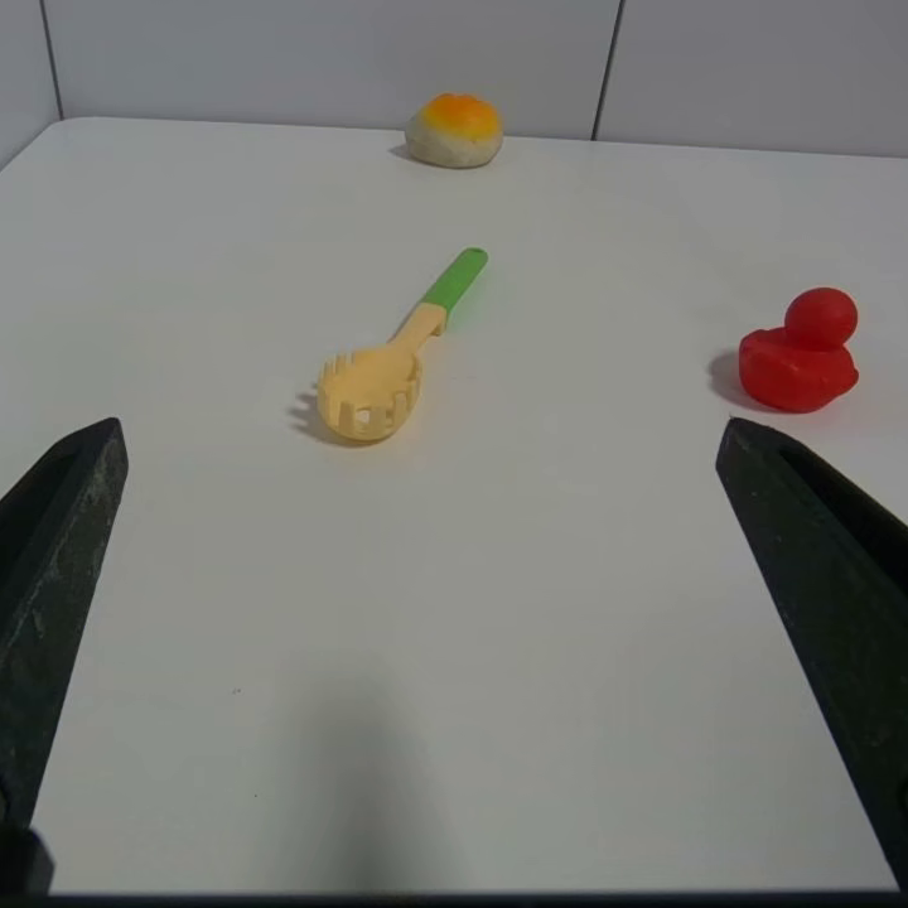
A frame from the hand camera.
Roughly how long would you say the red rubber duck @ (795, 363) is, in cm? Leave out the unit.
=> 5.0
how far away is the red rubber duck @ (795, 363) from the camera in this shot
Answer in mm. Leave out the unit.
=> 325
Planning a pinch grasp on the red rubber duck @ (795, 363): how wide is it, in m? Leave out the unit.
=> 0.035
